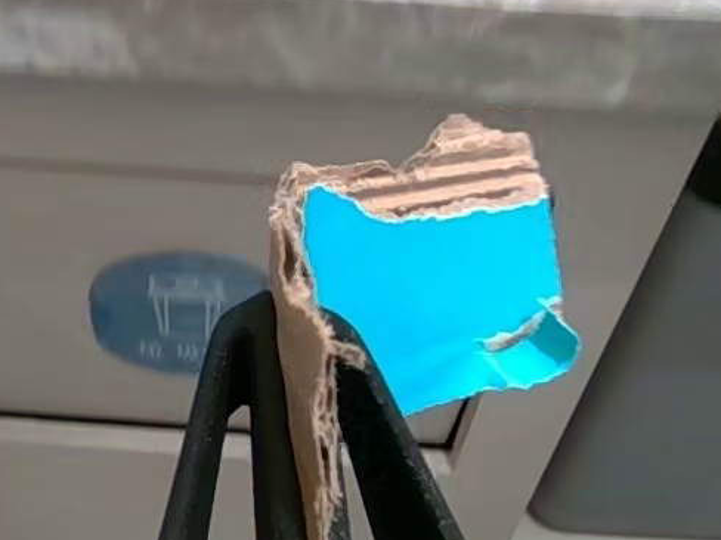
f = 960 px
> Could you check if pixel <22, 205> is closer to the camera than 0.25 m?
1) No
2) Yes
1) No
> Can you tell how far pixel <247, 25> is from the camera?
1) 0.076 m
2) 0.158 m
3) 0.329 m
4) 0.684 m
3) 0.329 m
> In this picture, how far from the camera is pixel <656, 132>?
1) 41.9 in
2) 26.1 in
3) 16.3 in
3) 16.3 in
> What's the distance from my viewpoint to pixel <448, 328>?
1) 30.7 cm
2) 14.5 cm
2) 14.5 cm
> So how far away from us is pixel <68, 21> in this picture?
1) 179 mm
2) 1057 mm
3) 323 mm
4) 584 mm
3) 323 mm
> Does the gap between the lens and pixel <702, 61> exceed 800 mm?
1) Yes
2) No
2) No
